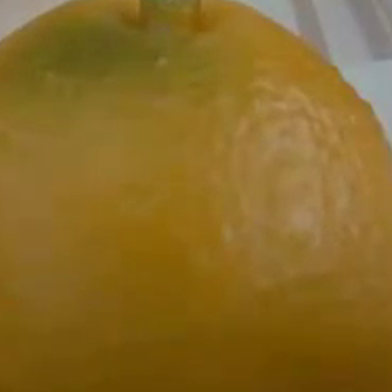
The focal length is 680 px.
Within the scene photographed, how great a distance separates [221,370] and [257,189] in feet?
0.05

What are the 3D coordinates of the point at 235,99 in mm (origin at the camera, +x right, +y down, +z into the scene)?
(3, -8, 60)

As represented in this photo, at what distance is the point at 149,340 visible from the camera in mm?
55

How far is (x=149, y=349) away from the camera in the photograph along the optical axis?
55 millimetres

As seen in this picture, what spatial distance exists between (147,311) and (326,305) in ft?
0.05

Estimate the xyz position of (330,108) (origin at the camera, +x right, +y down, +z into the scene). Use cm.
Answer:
(1.2, -0.8, 6.7)

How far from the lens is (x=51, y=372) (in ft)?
0.18

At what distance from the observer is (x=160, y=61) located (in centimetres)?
6.1

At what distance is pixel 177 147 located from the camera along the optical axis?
56 mm

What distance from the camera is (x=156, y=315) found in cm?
5.5

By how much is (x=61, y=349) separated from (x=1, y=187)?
1.4cm

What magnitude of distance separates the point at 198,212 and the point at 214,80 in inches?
0.50

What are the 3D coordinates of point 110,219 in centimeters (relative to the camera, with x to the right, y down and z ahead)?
(-0.7, 0.2, 5.5)

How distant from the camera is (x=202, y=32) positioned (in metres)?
0.07

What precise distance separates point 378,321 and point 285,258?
1.2cm

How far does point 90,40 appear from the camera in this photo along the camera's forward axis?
0.203 feet

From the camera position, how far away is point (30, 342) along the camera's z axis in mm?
55
